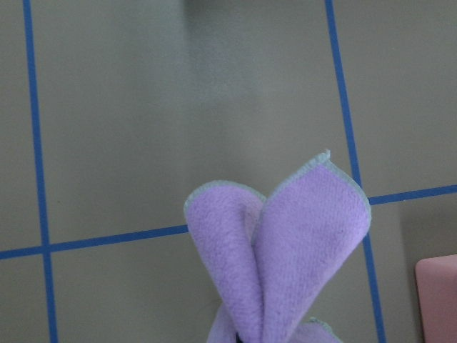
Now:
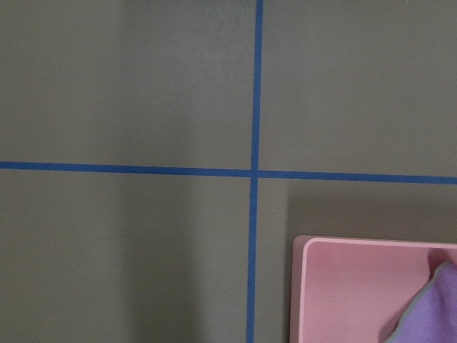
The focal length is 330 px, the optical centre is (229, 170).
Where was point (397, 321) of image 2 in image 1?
out of view
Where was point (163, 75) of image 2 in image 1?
[244, 115]
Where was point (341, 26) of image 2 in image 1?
[420, 30]
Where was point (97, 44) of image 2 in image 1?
[168, 94]
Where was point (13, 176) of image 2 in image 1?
[106, 250]
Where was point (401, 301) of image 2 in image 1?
out of view
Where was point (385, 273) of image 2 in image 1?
out of view
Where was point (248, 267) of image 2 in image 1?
[373, 303]
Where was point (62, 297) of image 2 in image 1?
out of view
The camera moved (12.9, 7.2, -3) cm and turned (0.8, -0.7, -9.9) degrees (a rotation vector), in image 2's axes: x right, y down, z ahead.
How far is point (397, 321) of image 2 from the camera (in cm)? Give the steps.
In image 1: out of view, so can't triangulate
Depth by eye ≈ 43.2 cm
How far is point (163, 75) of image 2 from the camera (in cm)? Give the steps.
In image 1: (244, 115)
Lens distortion: small
Without the rotation = (244, 115) rotated by (-0.8, 0.7, 9.9) degrees = (257, 123)
Disparity in x = 257 − 163 = 94 px
Pixels from centre = 257 − 229 = 28 px
Depth = (focal length × move right − pixels from centre × move ahead) ÷ disparity = (330 × 12.9 − 28 × (-3)) ÷ 94 = (4257 − (-84)) ÷ 94 = 4341 ÷ 94 = 46.2 cm
